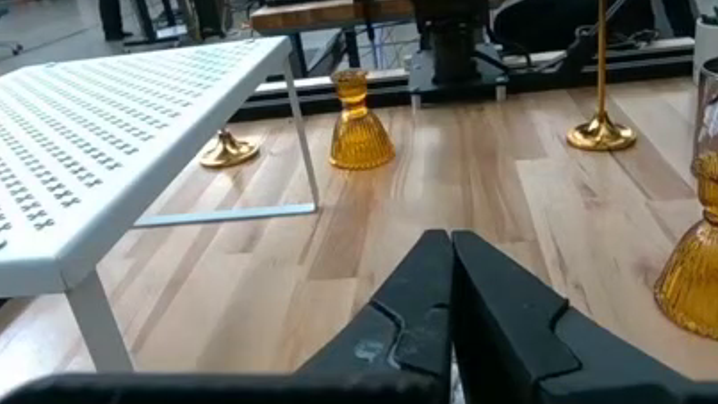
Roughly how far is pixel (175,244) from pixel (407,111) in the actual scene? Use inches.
approx 14.0 inches
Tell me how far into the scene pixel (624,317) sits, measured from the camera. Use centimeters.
33.5 centimeters or so.
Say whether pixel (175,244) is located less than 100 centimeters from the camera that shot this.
Yep.
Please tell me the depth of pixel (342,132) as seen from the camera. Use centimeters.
Its depth is about 62.0 centimeters.
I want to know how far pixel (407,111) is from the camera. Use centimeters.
I'd say 75.6 centimeters.
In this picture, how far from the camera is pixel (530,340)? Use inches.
Depth: 2.6 inches.
